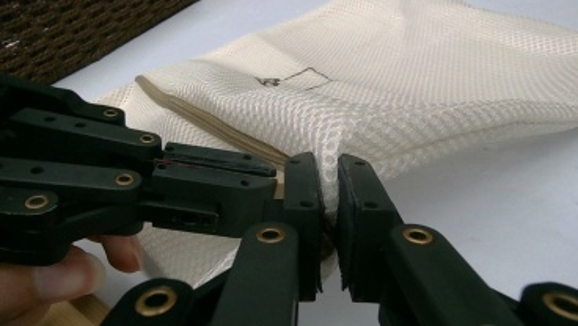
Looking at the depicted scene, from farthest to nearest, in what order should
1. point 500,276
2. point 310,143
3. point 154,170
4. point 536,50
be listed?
point 536,50, point 500,276, point 310,143, point 154,170

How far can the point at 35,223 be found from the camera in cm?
8.7

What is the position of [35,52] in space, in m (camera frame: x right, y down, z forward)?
(-0.255, -0.111, 0.346)

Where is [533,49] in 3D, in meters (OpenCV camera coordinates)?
(0.192, -0.090, 0.265)

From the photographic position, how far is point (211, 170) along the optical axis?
9.9cm

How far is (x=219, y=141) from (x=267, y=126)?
0.136 feet

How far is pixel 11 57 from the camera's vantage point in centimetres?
33.3

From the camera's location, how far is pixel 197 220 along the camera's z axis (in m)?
0.09

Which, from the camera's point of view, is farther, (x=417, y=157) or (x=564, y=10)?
(x=564, y=10)

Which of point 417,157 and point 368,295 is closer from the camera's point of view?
point 368,295

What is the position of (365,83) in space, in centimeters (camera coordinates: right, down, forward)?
(5.9, -6.2, 26.5)

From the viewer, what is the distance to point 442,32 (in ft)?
0.99

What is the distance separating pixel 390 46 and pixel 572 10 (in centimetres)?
17.3

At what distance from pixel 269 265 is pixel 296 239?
0.01m

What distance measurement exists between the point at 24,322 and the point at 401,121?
15.7 centimetres

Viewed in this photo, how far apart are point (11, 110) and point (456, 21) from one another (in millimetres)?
329

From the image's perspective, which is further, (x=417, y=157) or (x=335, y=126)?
(x=417, y=157)

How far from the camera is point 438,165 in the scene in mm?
203

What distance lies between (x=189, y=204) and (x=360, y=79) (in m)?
0.21

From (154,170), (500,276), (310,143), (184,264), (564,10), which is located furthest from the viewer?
(564,10)

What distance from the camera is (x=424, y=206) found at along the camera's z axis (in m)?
0.18

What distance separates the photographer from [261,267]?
0.06 m

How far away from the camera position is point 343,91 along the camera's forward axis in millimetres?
255
